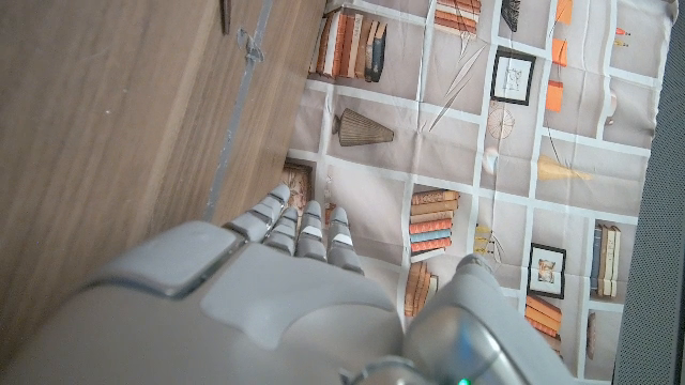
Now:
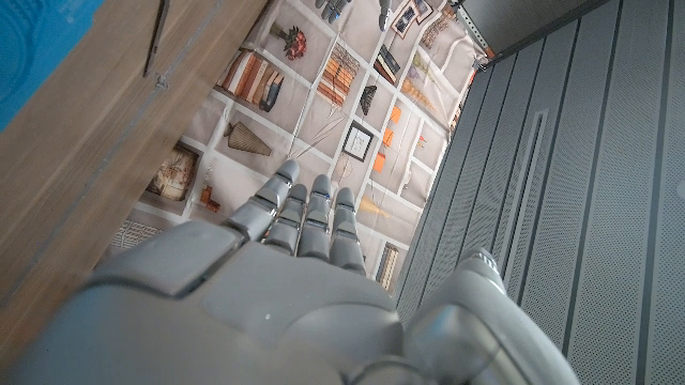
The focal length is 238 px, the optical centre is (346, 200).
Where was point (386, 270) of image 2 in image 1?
[606, 264]
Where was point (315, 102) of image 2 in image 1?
[436, 41]
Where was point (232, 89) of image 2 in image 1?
[328, 69]
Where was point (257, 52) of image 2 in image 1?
[346, 8]
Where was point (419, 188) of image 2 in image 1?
[636, 116]
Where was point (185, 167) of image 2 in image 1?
[300, 187]
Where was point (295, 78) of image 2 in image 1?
[402, 19]
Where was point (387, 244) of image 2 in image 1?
[599, 222]
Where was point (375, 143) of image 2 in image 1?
[541, 69]
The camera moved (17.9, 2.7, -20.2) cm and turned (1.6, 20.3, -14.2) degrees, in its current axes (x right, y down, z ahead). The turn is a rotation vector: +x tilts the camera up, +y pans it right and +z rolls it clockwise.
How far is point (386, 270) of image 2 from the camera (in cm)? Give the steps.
Match in image 1: (606, 264)
Lens distortion: small
With the camera's turn undone = (606, 264) rotated by (-1.6, -20.3, 14.2) degrees = (453, 294)
Shift in x = 453 - 386 = 67 px
Pixels from centre = 453 - 346 = 107 px
Depth = (focal length * move right - pixels from centre * move ahead) / shift = (238 * 17.9 - 107 * (-20.2)) / 67 = (4260.2 - (-2161.4)) / 67 = 6421.6 / 67 = 95.8 cm
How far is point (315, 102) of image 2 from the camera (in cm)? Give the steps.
Match in image 1: (436, 41)
Lens distortion: small, but non-square pixels can throw off triangulation
Depth by eye ≈ 79.0 cm
